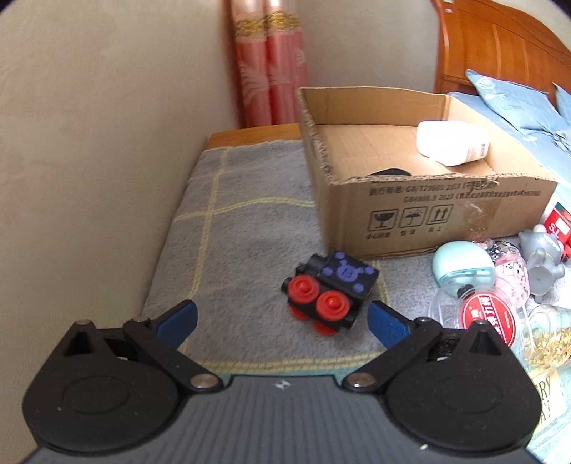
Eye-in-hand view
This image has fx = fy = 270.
[request] Of the surface at (142, 49) and the surface at (350, 25), which is a longer way from the camera?
[reply] the surface at (350, 25)
[request] How far does the camera sit from the surface at (119, 103)?
[reply] 167 mm
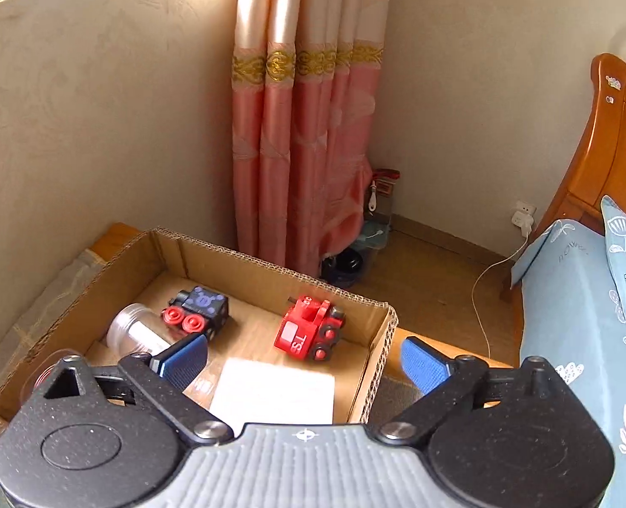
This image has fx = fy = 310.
[request] Of the surface at (65, 140) and the surface at (340, 24), which is a longer way from the camera?
[reply] the surface at (340, 24)
[request] How far does the camera sit from the surface at (317, 65)?
[reply] 512 mm
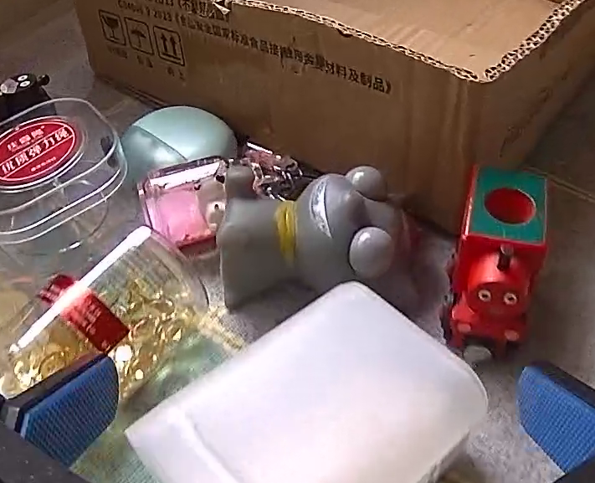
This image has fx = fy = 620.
[request] Of the surface at (116, 146) and the surface at (420, 63), which is a longer way from the camera?
[reply] the surface at (116, 146)
[request] How far does the camera sit from the surface at (160, 382)?
[reply] 217 mm
